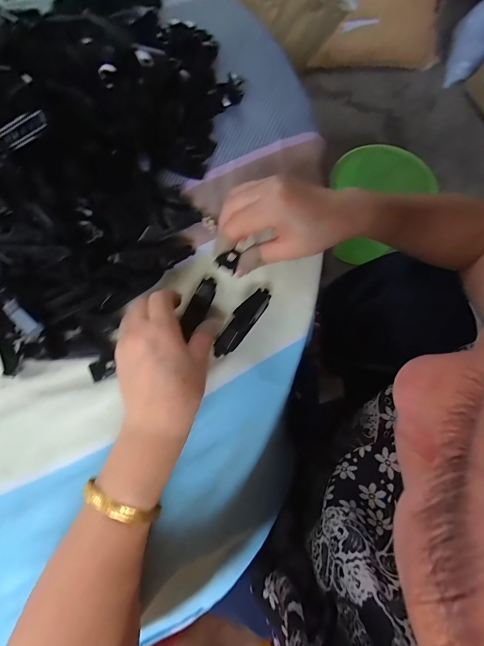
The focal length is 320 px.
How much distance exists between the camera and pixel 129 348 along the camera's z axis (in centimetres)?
24.6

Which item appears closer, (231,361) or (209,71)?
(231,361)

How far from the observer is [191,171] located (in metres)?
0.373

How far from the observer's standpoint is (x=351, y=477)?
309mm

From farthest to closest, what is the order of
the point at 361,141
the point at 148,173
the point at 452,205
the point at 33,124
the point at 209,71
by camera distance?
the point at 361,141 → the point at 209,71 → the point at 148,173 → the point at 452,205 → the point at 33,124

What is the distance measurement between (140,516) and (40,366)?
6.62 inches

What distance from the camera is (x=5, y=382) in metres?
0.293

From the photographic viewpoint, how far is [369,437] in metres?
0.373

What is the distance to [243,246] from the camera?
1.017 ft

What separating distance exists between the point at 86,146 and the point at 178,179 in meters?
0.096

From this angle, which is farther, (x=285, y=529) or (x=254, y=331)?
(x=285, y=529)

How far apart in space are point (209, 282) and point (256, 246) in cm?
6.3

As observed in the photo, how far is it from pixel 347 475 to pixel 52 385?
0.287 m

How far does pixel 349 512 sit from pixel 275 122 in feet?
1.520

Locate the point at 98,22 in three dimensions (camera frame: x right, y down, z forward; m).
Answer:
(-0.166, -0.348, 0.374)

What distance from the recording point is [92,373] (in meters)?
0.293

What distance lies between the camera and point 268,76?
447 mm

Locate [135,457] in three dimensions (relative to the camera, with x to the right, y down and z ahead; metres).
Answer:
(-0.073, 0.092, 0.222)

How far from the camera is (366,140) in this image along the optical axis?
1763 mm

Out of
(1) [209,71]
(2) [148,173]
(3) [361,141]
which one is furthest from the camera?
(3) [361,141]

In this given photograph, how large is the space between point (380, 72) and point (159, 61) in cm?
157.4

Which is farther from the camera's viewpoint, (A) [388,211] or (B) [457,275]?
(B) [457,275]

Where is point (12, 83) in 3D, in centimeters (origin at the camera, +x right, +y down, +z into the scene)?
(-21.1, -22.0, 29.7)
